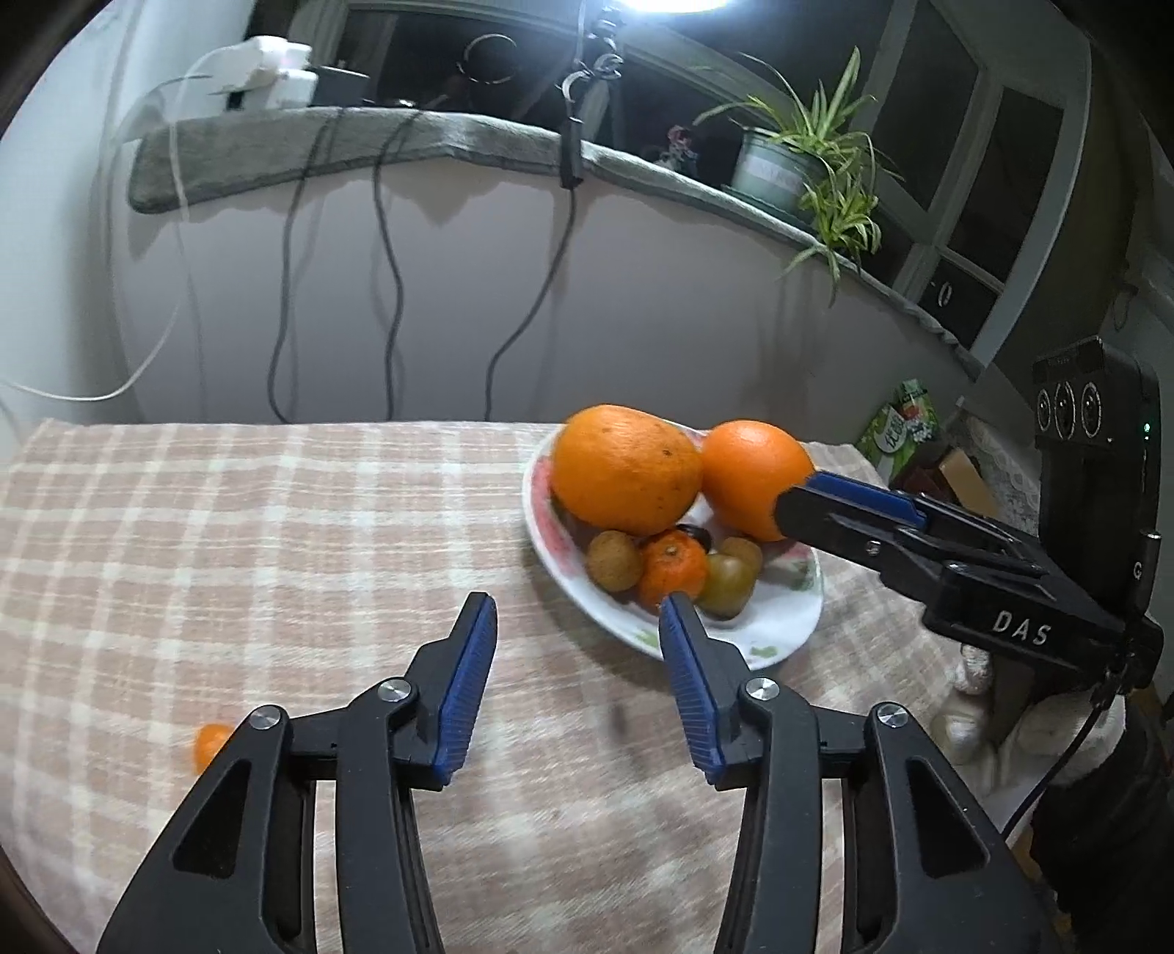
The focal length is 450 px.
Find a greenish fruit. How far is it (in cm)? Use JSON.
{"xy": [727, 584], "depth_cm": 21.1}
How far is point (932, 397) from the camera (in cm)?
77.7
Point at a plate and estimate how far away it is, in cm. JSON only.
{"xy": [778, 632], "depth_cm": 20.1}
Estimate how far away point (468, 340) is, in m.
0.432
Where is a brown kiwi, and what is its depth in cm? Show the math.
Pixel: (613, 562)
Edge pixels: (603, 532), (623, 592)
Apparent size = √((623 − 603)² + (592 − 532)²) = 63 px
True size ≈ 2.8 cm
Depth = focal length × true size ÷ apparent size = 450 × 2.8 ÷ 63 = 20.0 cm
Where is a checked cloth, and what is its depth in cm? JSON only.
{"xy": [257, 551], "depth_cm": 17.3}
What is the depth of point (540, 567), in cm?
22.4
